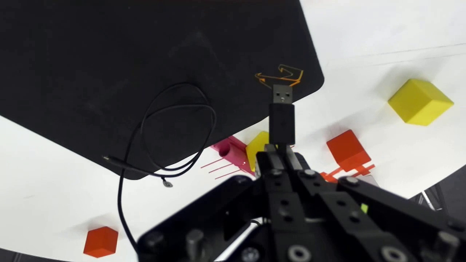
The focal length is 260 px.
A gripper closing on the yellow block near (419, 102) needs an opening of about 6.8 centimetres.
